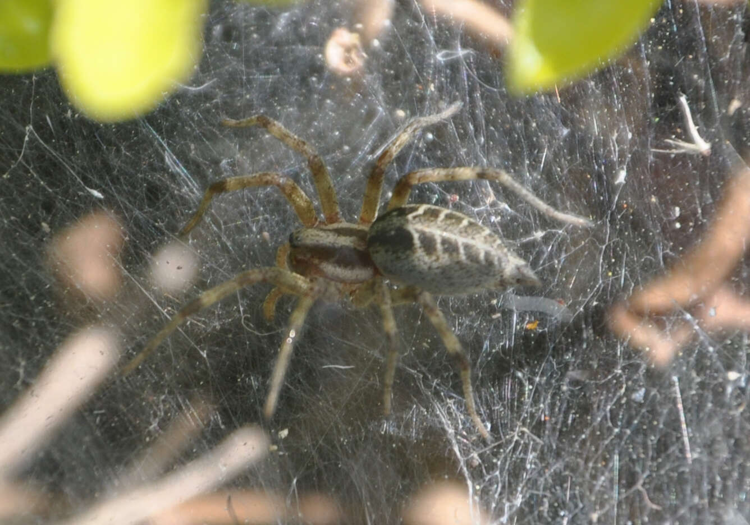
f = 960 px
the curled dry leaf fragment at <344, 53> depth: 6.8 cm.
measured depth of the spot at pixel <608, 372>: 6.1 cm.
the spider at <370, 252> distance to camera: 5.7 cm.
estimated depth of the spot at pixel <136, 179>: 6.3 cm.
